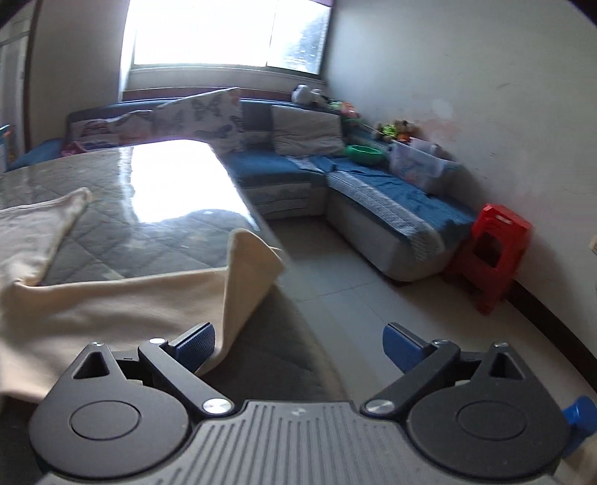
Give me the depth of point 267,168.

154.6 cm

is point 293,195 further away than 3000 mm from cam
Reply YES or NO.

NO

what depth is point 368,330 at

111.0 cm

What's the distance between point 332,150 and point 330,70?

139.7 cm

